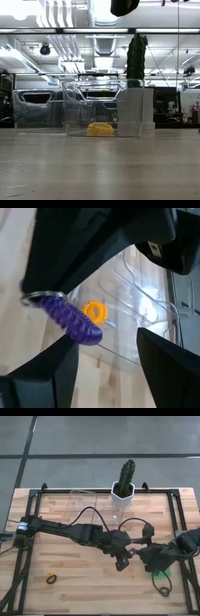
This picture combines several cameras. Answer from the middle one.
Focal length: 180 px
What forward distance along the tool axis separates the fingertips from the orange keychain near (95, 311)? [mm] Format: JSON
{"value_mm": 283}

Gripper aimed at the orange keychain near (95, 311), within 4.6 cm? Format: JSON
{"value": false}

